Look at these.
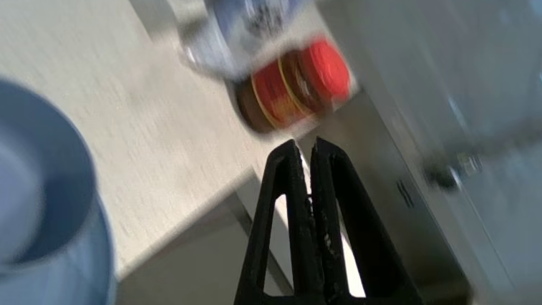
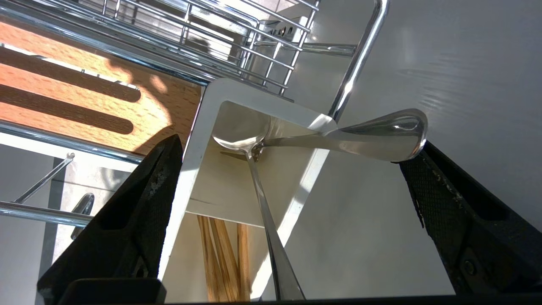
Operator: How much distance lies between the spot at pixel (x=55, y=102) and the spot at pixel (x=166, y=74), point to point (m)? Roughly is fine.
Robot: about 0.07 metres
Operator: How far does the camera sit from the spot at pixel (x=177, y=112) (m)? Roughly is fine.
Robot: about 0.19 metres
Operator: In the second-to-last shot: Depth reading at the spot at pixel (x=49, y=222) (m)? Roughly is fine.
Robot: about 0.29 metres
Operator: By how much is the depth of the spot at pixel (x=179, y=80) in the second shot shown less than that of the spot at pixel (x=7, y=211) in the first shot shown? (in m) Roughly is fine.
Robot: 0.10 metres
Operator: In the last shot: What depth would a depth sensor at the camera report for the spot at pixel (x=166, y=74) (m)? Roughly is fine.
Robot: about 0.18 metres
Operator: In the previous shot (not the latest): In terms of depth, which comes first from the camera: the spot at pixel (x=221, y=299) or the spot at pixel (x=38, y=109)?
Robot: the spot at pixel (x=38, y=109)
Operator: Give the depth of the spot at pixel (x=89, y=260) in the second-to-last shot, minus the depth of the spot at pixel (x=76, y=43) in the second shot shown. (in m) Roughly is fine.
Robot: 0.13 metres
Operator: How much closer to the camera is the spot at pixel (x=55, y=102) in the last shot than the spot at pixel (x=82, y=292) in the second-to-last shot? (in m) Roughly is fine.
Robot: 0.11 metres
